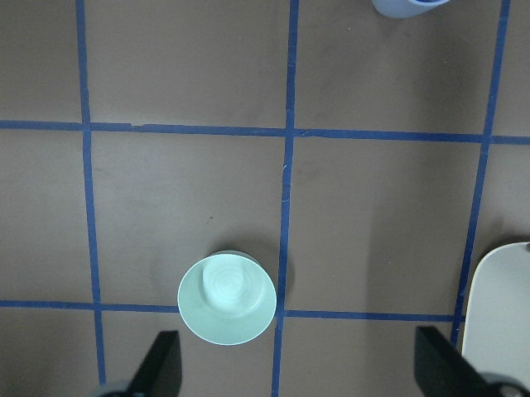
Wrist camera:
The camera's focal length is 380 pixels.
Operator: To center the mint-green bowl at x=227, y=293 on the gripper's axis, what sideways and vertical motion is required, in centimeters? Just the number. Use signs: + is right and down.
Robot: -6.6, 10.0
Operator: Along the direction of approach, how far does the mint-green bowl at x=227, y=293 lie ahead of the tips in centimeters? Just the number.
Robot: 34.2
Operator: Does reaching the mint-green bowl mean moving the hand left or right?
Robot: left
